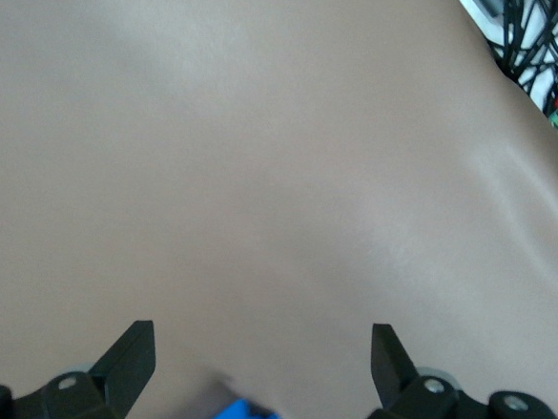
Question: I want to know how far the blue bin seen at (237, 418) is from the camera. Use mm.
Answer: 474 millimeters

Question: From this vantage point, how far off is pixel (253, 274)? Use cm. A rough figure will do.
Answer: 48 centimeters

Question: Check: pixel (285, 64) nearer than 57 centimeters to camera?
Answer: yes

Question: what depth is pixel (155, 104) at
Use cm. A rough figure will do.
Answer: 43 centimeters

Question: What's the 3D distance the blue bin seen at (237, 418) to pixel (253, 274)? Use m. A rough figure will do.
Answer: 0.19 meters

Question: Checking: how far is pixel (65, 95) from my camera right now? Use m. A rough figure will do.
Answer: 0.42 meters

